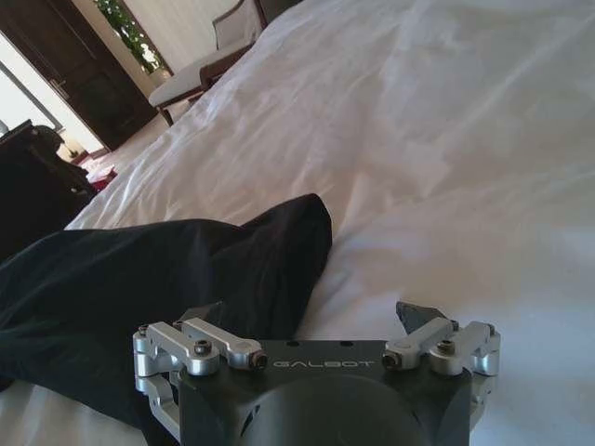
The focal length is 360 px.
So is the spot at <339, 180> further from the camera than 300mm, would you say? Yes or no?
yes
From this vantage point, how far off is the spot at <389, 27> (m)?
0.631
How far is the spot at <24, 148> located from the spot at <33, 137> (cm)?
10.8
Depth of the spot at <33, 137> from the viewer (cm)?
289.6
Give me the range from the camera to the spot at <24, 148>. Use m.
2.860
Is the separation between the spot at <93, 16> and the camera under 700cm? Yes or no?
yes
